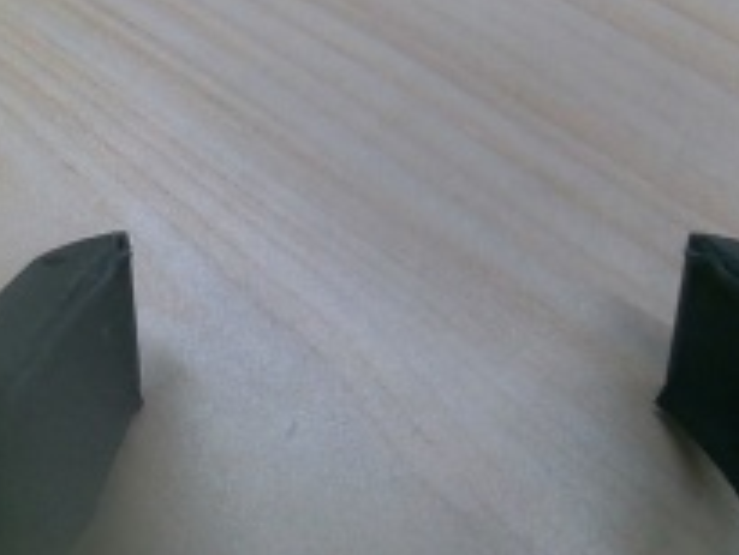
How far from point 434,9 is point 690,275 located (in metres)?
0.074

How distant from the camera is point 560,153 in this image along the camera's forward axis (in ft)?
0.409

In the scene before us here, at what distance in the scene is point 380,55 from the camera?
0.436 ft

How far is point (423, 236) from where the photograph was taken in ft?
0.384

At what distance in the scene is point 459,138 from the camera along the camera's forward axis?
12.5cm

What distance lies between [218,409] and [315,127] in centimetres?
4.8

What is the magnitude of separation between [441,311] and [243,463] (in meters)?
0.034

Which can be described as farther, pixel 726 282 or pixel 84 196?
pixel 84 196

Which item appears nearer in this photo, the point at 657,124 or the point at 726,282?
the point at 726,282

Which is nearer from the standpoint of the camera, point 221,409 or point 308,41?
point 221,409

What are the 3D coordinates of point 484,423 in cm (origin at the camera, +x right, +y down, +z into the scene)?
(1.5, 1.9, 10.5)

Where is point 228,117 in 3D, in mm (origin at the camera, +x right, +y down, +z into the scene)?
(-23, -26, 127)

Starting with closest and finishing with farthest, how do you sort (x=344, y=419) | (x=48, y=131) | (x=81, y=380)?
(x=81, y=380), (x=344, y=419), (x=48, y=131)

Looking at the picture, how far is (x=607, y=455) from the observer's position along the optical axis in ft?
0.338

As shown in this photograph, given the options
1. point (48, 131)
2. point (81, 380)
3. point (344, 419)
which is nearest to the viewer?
point (81, 380)

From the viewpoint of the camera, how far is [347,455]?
10.2cm

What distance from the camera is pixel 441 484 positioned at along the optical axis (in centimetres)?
10.1

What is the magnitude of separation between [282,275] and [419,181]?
2.6 centimetres

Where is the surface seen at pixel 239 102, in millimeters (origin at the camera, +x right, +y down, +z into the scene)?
(-22, -29, 128)

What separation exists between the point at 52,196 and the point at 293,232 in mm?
38

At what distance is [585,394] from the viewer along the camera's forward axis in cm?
10.7

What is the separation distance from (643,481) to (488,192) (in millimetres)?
46

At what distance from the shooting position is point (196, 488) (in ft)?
0.328
